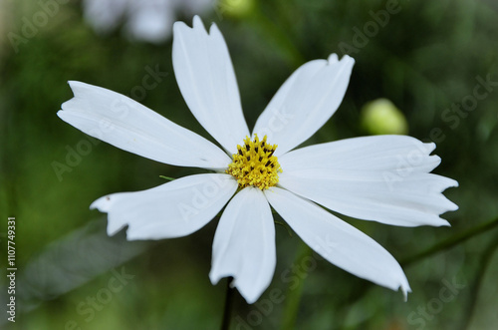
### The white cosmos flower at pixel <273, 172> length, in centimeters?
7.1

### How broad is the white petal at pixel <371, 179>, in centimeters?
1.5

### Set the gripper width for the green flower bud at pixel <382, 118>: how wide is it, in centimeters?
1.1

